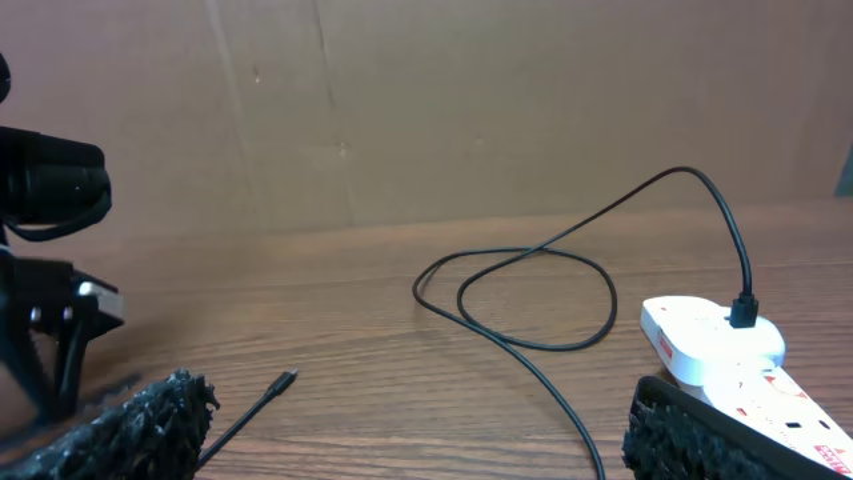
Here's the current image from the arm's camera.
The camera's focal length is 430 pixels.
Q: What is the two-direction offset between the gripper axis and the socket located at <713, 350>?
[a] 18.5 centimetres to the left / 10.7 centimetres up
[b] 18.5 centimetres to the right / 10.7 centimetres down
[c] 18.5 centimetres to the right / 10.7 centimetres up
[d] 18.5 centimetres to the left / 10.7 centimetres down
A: b
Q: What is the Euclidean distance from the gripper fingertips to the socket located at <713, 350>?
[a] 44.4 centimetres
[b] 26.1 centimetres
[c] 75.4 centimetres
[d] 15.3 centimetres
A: b
